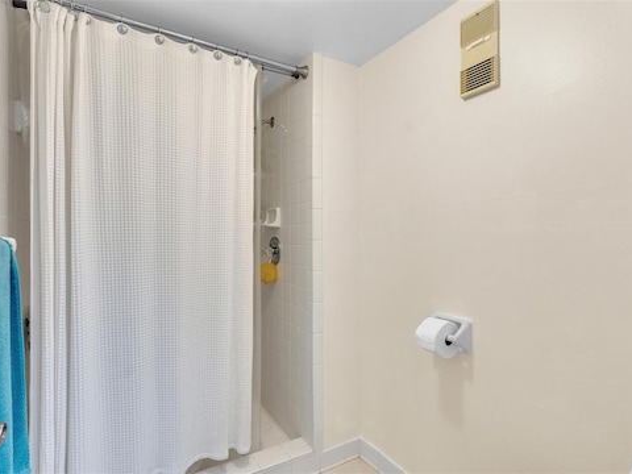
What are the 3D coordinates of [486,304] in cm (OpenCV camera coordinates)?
(61, 24, 119)

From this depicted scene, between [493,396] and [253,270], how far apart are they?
1.12 meters

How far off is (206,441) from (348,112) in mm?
1733

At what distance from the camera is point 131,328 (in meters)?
1.31

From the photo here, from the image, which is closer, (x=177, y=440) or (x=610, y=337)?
(x=610, y=337)

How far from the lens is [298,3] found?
1.31 meters

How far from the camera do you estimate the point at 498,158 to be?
1.16 metres

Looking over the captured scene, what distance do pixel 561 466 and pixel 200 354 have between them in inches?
52.7

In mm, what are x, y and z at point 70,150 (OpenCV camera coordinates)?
(-913, -321, 1210)

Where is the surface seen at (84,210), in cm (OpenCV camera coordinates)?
(-85, -10, 120)

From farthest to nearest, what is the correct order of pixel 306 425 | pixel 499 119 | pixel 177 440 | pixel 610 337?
pixel 306 425, pixel 177 440, pixel 499 119, pixel 610 337

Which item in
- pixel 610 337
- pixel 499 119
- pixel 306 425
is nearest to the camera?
pixel 610 337

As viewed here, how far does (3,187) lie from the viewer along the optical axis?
1.11 metres

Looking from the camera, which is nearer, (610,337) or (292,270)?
(610,337)

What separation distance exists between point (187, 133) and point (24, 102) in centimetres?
56

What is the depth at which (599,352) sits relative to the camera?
0.93m

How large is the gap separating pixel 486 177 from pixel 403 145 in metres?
0.43

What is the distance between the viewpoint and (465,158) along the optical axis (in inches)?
49.5

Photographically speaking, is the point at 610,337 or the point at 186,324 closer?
the point at 610,337

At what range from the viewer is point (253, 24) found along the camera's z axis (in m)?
1.44

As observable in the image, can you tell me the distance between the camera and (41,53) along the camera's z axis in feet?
3.79

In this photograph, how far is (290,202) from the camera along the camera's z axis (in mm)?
1847

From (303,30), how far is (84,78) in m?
0.91
